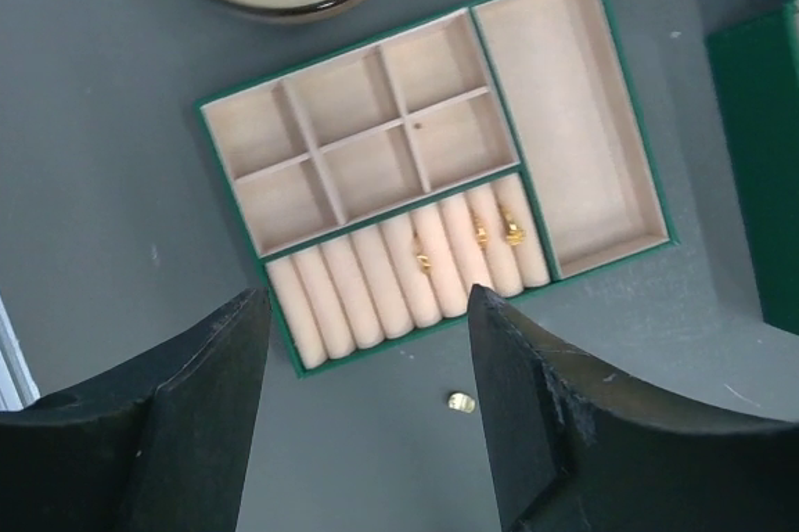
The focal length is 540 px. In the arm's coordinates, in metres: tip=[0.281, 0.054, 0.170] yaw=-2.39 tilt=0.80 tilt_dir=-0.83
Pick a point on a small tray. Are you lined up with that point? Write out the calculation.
Small tray: pixel (633, 196)
Where the gripper would land if lowered vertically: (367, 251)
Error right in the image ≈ 0.149 m
Error up in the image ≈ 0.028 m
Image right, in the arm's axes = (cos(yaw), sin(yaw)) = (cos(-2.39), sin(-2.39)) = (-0.731, -0.683)
Image up, in the arm's axes = (-sin(yaw), cos(yaw)) = (0.683, -0.731)
Move = error right * image right + error up * image up = 0.149 * (-0.731, -0.683) + 0.028 * (0.683, -0.731) = (-0.090, -0.122) m
Target = tip + move = (0.281, 0.054) + (-0.090, -0.122) = (0.191, -0.068) m
Length of the move = sqrt((-0.090)^2 + (-0.122)^2) = 0.152 m
Lined up (within 0.02 m)? 0.152 >= 0.02, so no
